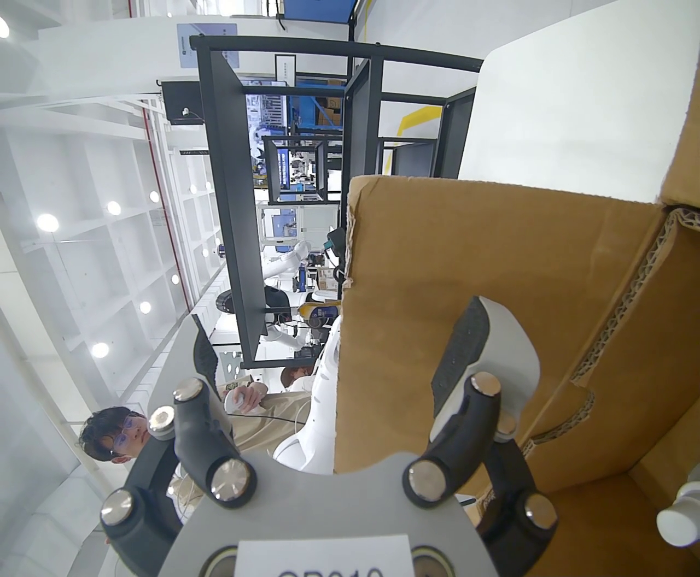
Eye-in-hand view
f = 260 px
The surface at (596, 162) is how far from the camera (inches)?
9.3

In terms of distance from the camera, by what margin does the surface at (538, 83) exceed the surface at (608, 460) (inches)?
4.2

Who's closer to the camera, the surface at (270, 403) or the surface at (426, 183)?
surface at (426, 183)

